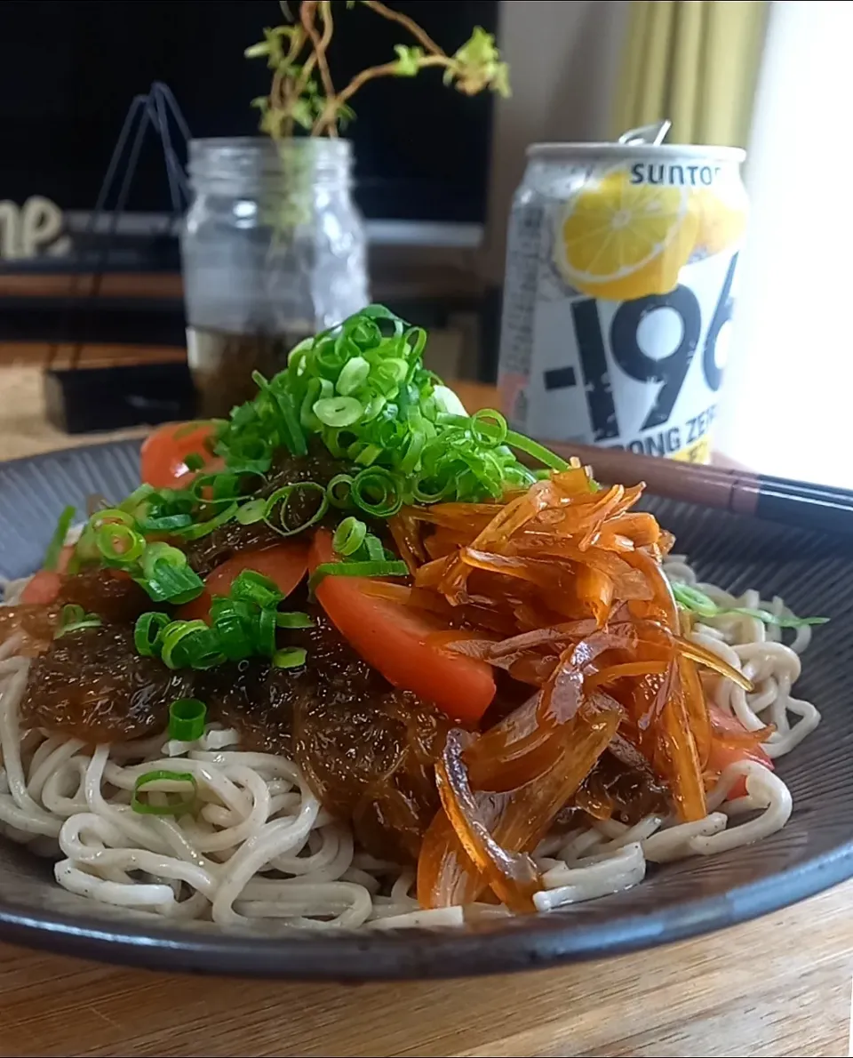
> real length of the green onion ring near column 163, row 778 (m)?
0.015 m
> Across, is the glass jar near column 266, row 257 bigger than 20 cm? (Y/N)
N
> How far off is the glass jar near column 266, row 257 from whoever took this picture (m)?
0.627 m
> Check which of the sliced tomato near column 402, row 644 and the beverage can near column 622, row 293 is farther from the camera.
the beverage can
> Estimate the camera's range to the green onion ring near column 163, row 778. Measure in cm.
36.3 cm
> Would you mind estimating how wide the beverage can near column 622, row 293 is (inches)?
2.5 in
